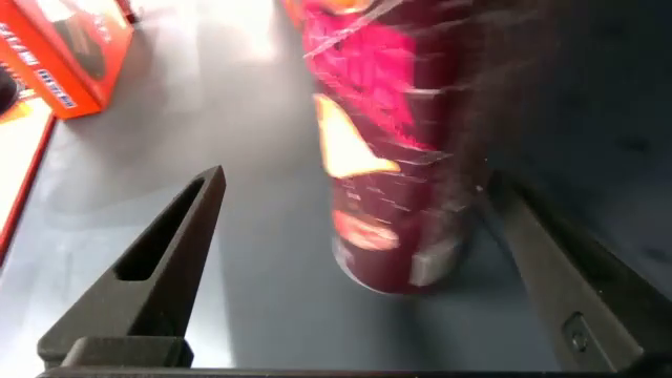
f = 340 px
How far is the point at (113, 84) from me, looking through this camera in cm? 34.3 centimeters.
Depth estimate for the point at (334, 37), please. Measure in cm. 9.4 centimeters.
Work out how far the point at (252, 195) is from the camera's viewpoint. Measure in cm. 23.7 centimeters.
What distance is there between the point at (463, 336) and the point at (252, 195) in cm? 15.4 centimeters.
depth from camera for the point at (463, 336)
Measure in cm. 16.9 centimeters.
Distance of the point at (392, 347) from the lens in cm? 17.0 centimeters.
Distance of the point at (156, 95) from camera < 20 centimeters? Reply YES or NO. NO.
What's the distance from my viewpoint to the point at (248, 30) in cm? 39.2 centimeters.
